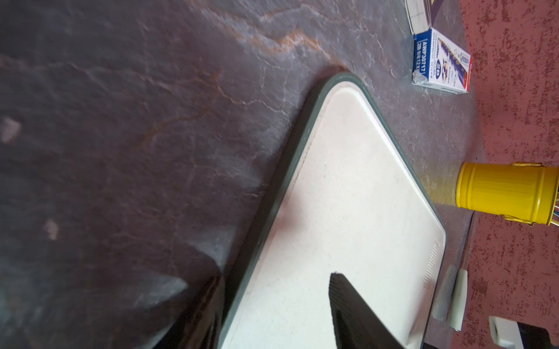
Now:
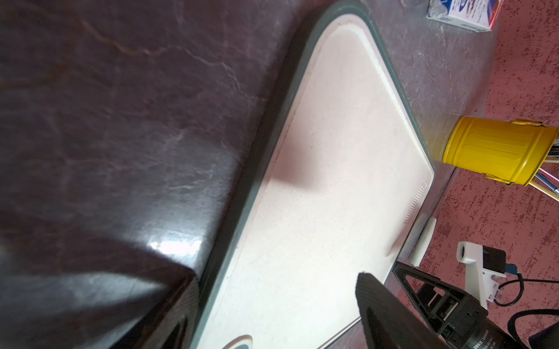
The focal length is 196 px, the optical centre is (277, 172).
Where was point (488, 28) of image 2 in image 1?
[464, 90]
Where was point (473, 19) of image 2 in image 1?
[449, 84]
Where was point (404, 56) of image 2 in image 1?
[401, 110]
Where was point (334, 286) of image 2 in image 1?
hidden
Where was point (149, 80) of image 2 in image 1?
[243, 119]
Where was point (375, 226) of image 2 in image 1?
[402, 264]
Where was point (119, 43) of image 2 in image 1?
[232, 98]
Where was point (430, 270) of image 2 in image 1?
[477, 340]
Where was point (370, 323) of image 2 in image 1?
on the gripper
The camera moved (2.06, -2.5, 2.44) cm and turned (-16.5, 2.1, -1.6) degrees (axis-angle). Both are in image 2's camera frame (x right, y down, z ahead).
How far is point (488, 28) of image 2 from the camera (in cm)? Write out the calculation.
Match in image 1: (464, 90)
Lens distortion: small, but non-square pixels can throw off triangulation
Estimated depth ≈ 23.2 cm
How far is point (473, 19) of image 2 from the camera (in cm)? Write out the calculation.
Match in image 1: (449, 84)
Lens distortion: small, but non-square pixels can throw off triangulation
Estimated depth ≈ 18.8 cm
